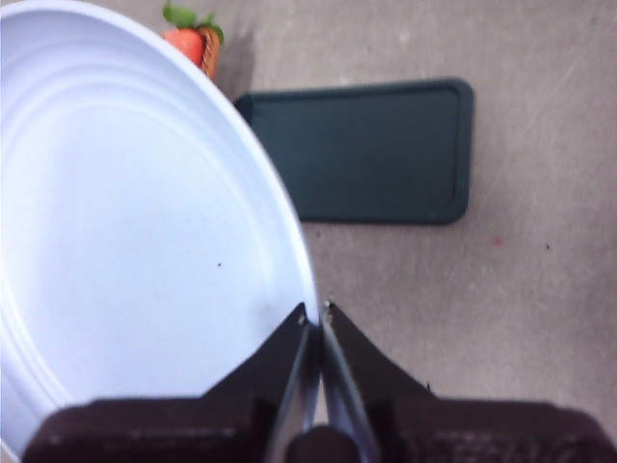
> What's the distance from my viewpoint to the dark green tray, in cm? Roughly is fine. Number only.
42
